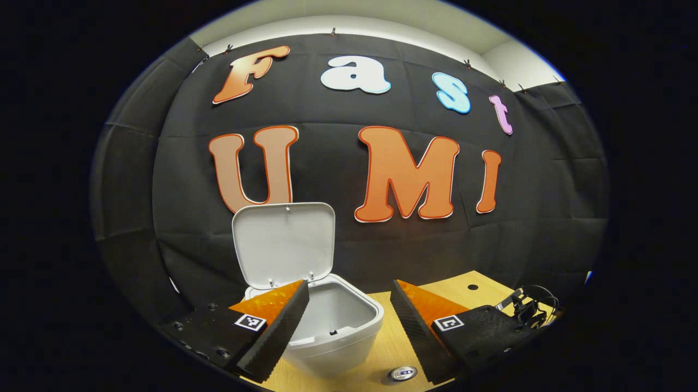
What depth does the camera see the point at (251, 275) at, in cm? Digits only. 29.0
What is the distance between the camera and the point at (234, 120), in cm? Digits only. 44.4
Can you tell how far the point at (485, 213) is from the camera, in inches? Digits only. 24.5
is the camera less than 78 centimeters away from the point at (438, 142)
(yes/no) Yes.
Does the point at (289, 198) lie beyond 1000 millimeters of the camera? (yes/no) No.
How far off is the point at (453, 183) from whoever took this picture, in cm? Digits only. 56.0
